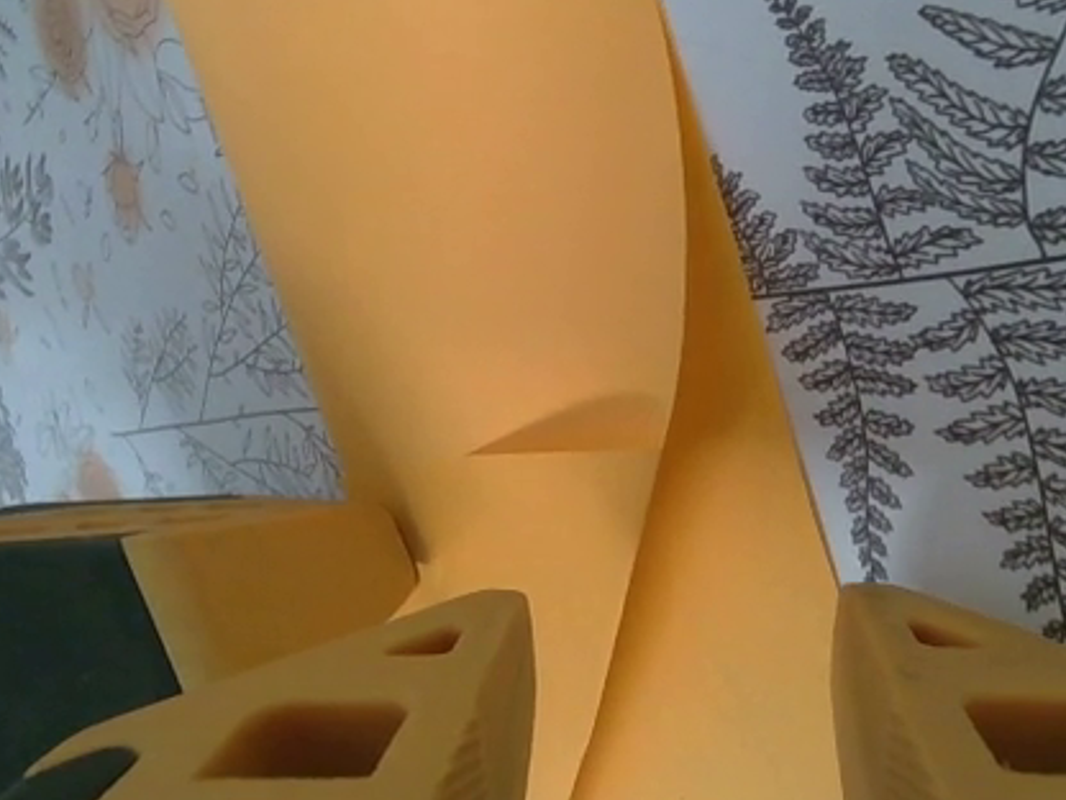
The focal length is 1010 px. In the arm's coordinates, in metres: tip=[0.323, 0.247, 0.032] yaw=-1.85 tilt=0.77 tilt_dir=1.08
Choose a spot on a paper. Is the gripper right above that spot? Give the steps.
Paper: pixel (447, 88)
Going straight down, the gripper lands at: (802, 559)
Error right in the picture ≈ -0.055 m
Error up in the picture ≈ 0.046 m
Picture right, in the arm's axes = (cos(yaw), sin(yaw)) = (cos(-1.85), sin(-1.85)) = (-0.276, -0.961)
Picture up, in the arm's axes = (-sin(yaw), cos(yaw)) = (0.961, -0.276)
Move = error right × picture right + error up × picture up = -0.055 × (-0.276, -0.961) + 0.046 × (0.961, -0.276) = (0.059, 0.040) m
Target = tip + move = (0.323, 0.247) + (0.059, 0.040) = (0.382, 0.287) m
Distance to move = √(0.059² + 0.040²) = 0.071 m
Lined up (within 0.02 m)? 0.071 ≥ 0.02, so no
